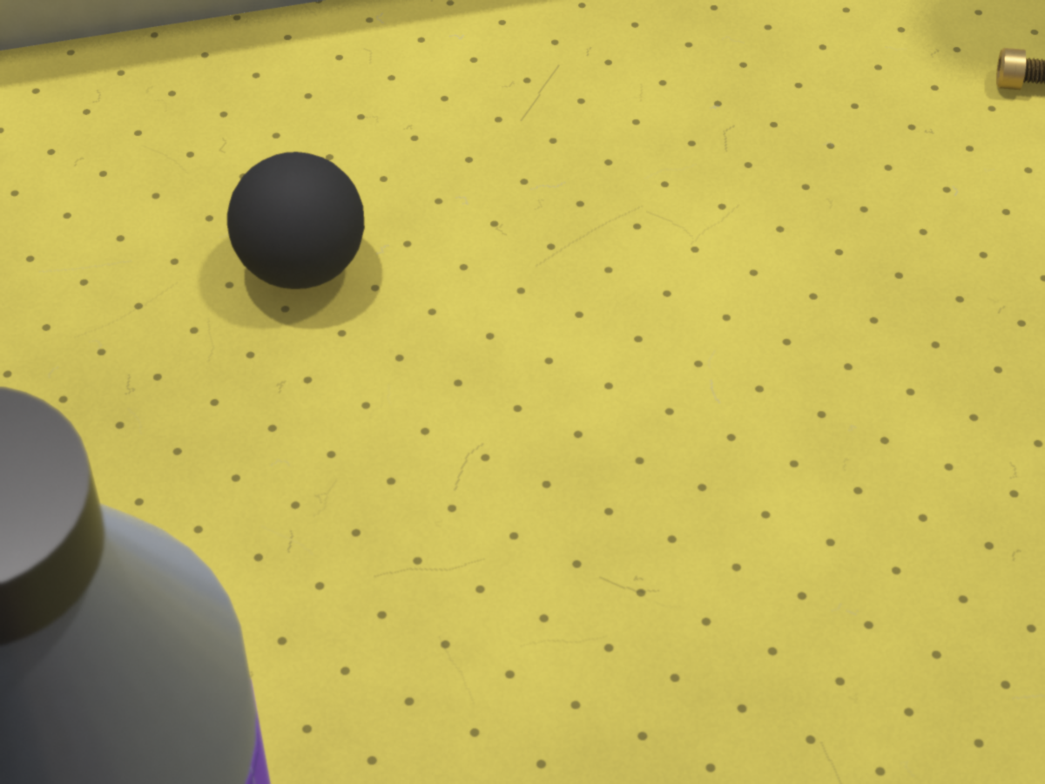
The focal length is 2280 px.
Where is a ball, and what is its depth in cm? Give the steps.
Pixel: (295, 220)
Endpoints: (227, 220), (363, 220)
Apparent size = 363 - 227 = 136 px
Real size ≈ 2.8 cm
Depth = focal length * real size / apparent size = 2280 * 2.8 / 136 = 46.9 cm
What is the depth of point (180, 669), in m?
0.297
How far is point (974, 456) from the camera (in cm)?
46.5
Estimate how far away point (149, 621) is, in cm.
29.3
